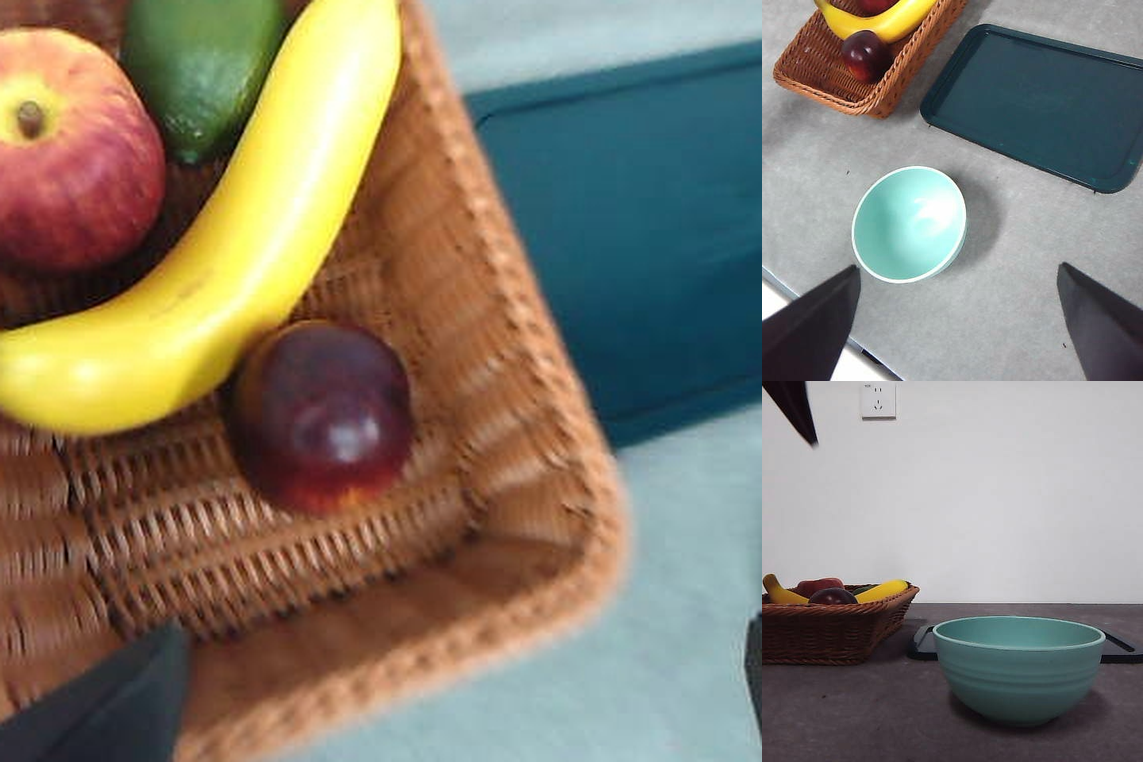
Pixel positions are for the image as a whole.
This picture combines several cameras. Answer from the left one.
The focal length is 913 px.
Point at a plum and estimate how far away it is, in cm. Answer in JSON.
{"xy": [321, 418], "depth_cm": 27.3}
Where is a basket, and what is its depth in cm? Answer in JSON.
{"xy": [496, 525], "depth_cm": 32.5}
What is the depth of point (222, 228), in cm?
30.0
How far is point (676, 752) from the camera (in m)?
0.340
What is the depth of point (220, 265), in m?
0.295
